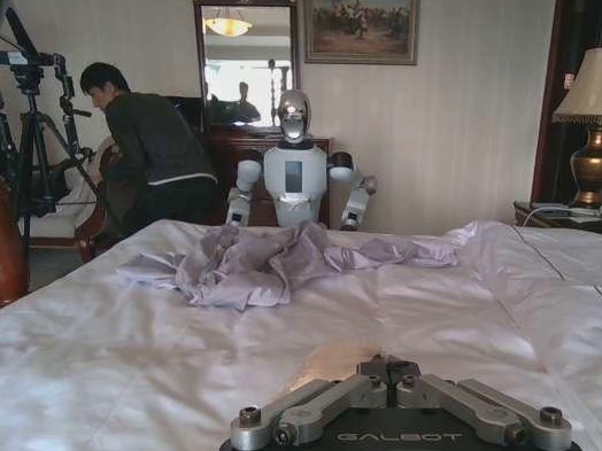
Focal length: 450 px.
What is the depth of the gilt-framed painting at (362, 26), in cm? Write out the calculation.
Physical size ≈ 78.3 cm
Endpoints: (306, 26), (417, 26)
Size in pixels = 417 - 306 = 111 px
Distance from the camera = focal length × physical size / size in pixels = 450 × 78.3 / 111 = 317.4 cm
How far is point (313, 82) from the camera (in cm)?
326.3
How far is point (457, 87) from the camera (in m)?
3.29
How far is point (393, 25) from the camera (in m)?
3.15
